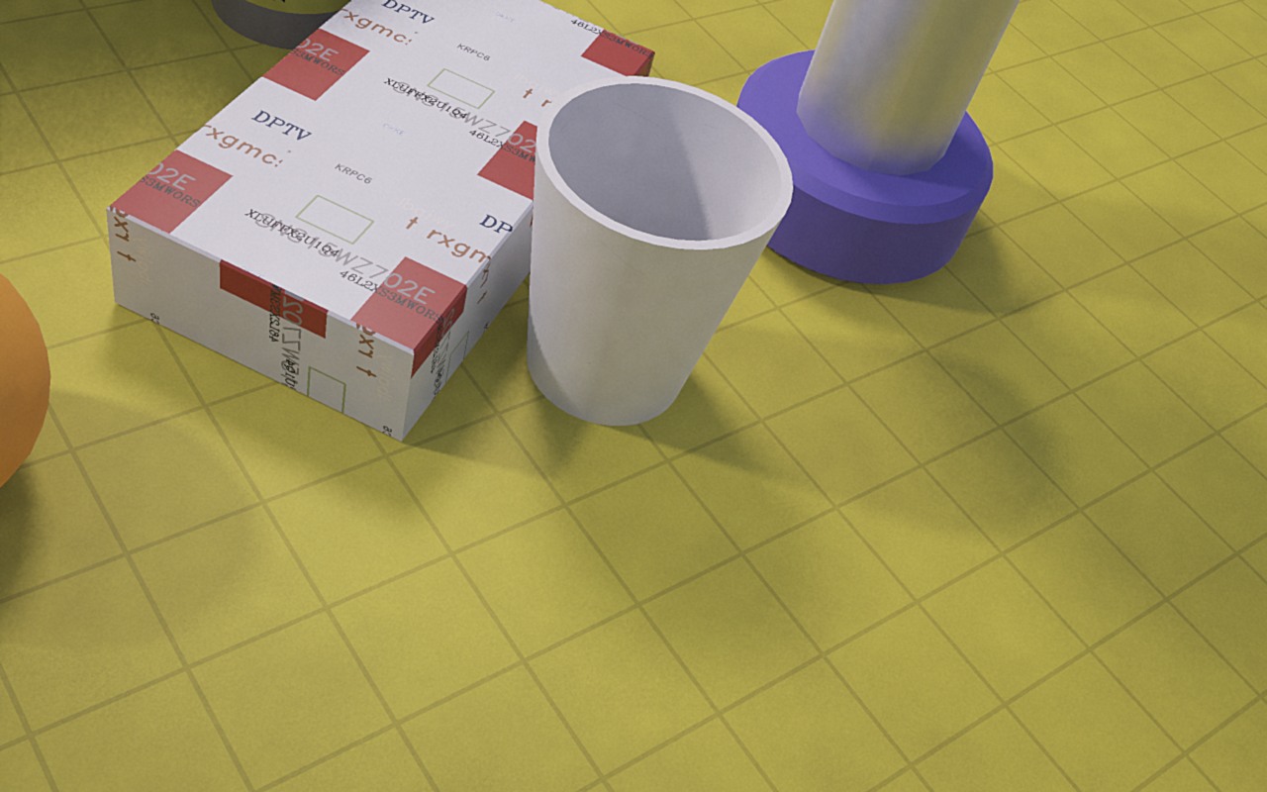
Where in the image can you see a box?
(362, 199)

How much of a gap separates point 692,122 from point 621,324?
0.064 metres

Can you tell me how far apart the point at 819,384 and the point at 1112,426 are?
9.9cm

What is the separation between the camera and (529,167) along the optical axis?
404mm

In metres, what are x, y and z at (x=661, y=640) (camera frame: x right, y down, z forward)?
(0.007, 0.062, 0.351)

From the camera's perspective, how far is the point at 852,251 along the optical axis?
1.454 feet

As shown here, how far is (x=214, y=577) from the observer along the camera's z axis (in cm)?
33.5

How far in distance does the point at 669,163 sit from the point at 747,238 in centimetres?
5.9

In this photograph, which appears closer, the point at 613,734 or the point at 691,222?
the point at 613,734

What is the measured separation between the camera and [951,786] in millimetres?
341

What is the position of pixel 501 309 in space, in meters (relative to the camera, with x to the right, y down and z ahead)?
(-0.040, -0.026, 0.415)

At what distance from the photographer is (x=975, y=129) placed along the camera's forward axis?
1.546ft

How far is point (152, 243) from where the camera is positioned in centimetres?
35.9

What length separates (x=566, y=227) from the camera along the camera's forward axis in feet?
1.112

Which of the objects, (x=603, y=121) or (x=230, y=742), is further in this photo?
(x=603, y=121)

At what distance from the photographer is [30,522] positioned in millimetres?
334

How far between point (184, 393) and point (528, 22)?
171 mm

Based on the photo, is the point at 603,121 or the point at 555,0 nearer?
the point at 603,121
